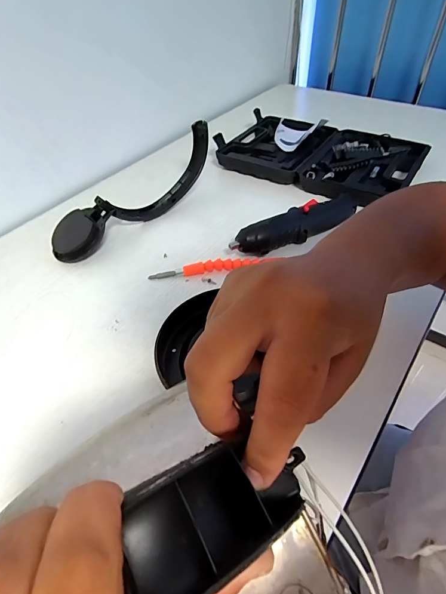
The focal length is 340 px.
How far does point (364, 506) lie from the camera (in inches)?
16.30

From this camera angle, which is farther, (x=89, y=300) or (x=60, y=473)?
(x=89, y=300)

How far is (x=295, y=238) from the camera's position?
0.487 meters

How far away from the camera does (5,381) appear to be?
0.376 meters

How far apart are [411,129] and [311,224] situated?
61.2 cm

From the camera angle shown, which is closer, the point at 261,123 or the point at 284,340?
the point at 284,340

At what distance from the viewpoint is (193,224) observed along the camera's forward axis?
0.570 m

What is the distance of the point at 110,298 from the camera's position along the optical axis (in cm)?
45.0

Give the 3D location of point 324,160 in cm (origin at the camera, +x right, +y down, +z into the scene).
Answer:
(18.4, -24.8, 61.4)

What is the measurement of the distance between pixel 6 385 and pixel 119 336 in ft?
0.416

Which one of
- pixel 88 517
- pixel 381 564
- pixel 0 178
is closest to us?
pixel 88 517

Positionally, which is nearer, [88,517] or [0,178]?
[88,517]

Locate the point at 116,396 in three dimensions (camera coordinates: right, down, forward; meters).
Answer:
(-0.110, 0.103, 0.354)

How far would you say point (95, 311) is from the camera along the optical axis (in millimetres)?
436

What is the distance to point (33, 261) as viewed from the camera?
0.512 meters

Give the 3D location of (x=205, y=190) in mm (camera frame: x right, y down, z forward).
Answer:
(-33, -201, 636)

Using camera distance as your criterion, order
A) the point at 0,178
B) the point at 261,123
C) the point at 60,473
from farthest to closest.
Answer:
the point at 261,123
the point at 0,178
the point at 60,473

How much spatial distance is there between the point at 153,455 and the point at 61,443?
0.210 m

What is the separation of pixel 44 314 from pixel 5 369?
8.0 cm

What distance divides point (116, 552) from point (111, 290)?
1.320 feet

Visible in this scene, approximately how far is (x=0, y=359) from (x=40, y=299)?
9.3 cm

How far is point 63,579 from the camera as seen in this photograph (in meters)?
0.078

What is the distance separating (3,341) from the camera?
414 millimetres
